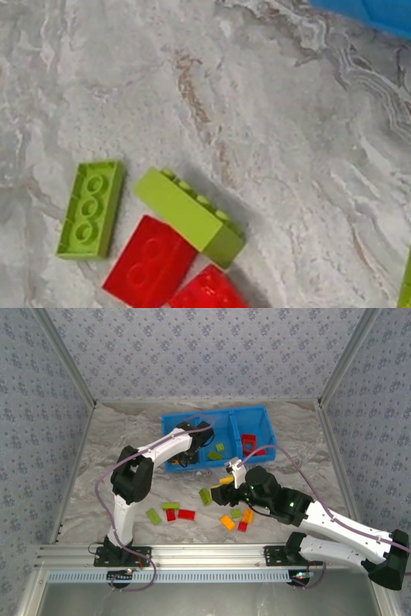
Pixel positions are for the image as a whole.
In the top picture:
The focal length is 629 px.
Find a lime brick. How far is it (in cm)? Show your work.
Location: (186, 215)
Edges: (144, 176), (238, 254)
Apparent span = sqrt((238 - 144)^2 + (254 - 176)^2) = 122 px
Real span: about 6.9 cm
Distance from the camera = focal length * real span / apparent span = 629 * 6.9 / 122 = 35.6 cm
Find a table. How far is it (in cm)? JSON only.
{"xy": [185, 41], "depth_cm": 45.3}
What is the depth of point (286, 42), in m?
0.413
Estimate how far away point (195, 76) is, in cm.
43.1
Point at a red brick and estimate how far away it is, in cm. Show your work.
Location: (148, 263)
Edges: (129, 305), (173, 230)
Apparent span = sqrt((173 - 129)^2 + (305 - 230)^2) = 87 px
Real span: about 4.6 cm
Distance from the camera = focal length * real span / apparent span = 629 * 4.6 / 87 = 33.3 cm
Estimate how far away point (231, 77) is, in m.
0.417
